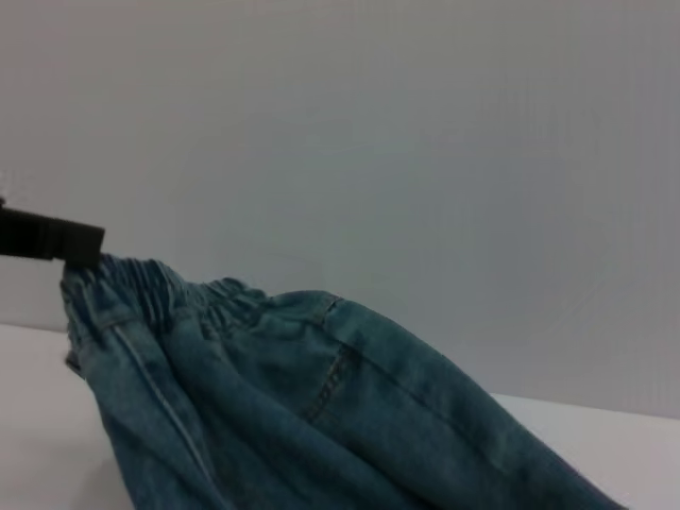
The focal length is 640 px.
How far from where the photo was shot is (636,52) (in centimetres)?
32.0

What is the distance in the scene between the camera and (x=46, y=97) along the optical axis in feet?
1.568

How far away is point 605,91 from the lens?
13.13 inches

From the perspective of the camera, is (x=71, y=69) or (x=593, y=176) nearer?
(x=593, y=176)

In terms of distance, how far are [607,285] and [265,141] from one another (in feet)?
0.761

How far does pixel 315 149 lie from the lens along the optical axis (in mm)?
415

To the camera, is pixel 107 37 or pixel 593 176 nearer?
pixel 593 176

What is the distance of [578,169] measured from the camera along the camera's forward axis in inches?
14.05

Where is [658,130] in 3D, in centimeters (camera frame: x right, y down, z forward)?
(15.9, -6.5, 33.2)

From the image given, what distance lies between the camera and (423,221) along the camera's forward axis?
1.340 ft

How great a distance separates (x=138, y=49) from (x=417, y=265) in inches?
9.26

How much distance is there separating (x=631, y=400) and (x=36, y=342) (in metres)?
0.524

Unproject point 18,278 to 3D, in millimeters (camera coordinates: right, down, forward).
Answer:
(-324, 22, 641)

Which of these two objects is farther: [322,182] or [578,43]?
[322,182]

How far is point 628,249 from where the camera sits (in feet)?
1.202

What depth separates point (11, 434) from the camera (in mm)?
480

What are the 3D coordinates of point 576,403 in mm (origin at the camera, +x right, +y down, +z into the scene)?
(151, 97, 429)

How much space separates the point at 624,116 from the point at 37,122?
0.408m

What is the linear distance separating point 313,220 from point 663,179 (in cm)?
21.4

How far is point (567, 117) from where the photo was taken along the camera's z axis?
347mm
